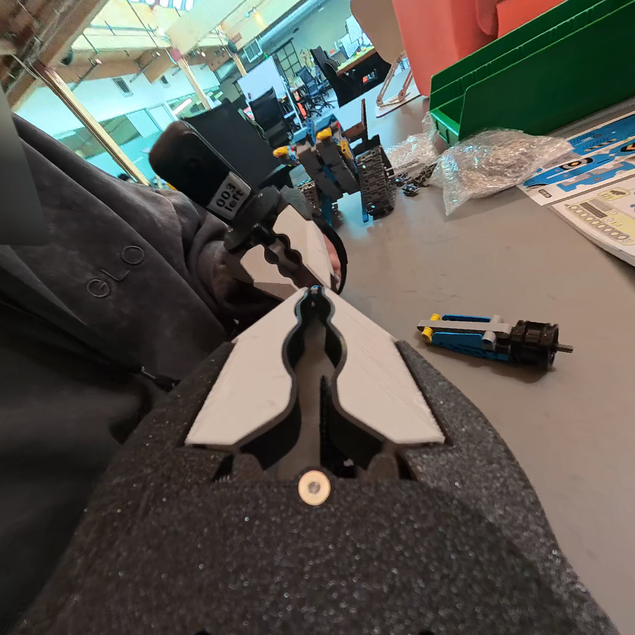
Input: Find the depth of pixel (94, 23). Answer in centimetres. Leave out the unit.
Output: 416.0
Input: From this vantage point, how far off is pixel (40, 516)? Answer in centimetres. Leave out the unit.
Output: 18.8
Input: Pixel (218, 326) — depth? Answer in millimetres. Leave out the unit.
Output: 355
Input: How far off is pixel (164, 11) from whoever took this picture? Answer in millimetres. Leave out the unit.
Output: 4740
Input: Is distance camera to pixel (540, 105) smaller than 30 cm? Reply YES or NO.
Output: NO
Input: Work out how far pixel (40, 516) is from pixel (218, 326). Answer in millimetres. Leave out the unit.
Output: 220
